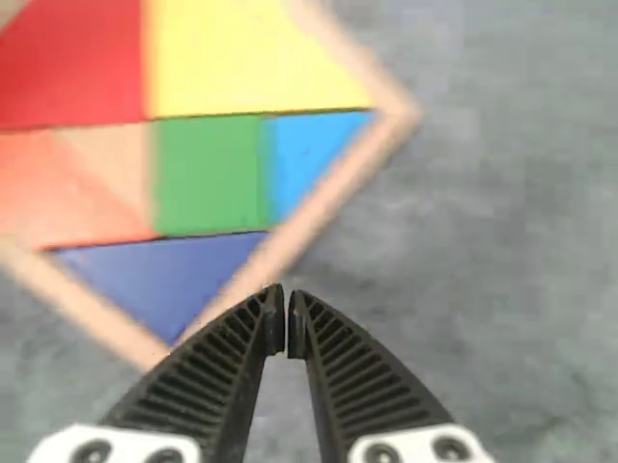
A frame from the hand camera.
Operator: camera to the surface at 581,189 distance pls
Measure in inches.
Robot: 6.6 inches
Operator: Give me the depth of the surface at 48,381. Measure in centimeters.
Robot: 14.7 centimeters
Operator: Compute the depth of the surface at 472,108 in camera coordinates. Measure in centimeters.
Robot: 16.0 centimeters
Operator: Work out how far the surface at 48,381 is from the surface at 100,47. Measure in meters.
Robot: 0.111 meters
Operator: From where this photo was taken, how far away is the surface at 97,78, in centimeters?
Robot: 14.3 centimeters
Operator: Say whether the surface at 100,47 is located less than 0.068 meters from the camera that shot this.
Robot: nope
